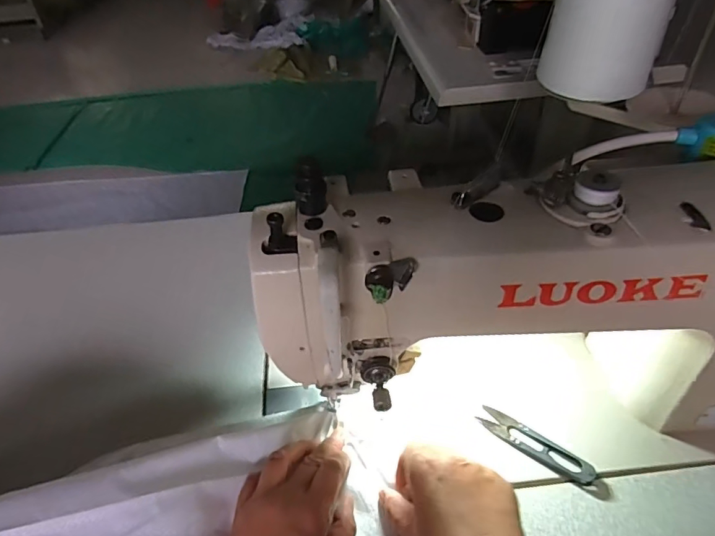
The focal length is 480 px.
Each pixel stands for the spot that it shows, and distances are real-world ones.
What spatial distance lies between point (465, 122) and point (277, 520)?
6.602ft

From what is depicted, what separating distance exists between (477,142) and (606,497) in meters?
1.892

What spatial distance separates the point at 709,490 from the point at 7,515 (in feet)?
1.676

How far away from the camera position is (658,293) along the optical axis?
0.975 ft

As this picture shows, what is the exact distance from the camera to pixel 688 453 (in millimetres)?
402

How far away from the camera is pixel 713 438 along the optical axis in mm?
412

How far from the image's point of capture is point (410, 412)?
17.46 inches

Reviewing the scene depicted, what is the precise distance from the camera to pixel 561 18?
27.04 inches

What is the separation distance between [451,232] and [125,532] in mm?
293

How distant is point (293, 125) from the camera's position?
2.419m

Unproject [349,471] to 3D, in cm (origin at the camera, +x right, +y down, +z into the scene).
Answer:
(-0.7, 17.0, 40.0)

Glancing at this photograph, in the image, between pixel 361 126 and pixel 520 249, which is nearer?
pixel 520 249

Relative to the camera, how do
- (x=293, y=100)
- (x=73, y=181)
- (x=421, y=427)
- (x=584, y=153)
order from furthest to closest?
1. (x=293, y=100)
2. (x=73, y=181)
3. (x=421, y=427)
4. (x=584, y=153)

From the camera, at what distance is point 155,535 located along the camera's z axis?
0.329 m

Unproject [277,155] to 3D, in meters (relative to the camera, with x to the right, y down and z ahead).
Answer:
(-0.393, -0.552, 2.328)

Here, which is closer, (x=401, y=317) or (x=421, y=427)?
(x=401, y=317)

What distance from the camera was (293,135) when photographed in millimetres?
2356

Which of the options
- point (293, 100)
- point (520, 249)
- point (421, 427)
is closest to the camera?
point (520, 249)

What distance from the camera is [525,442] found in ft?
1.360

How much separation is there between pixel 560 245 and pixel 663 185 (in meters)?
0.108

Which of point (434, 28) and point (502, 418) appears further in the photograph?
point (434, 28)

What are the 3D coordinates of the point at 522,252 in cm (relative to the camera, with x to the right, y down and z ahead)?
(9.6, -0.9, 27.8)

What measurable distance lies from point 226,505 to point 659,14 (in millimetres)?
751
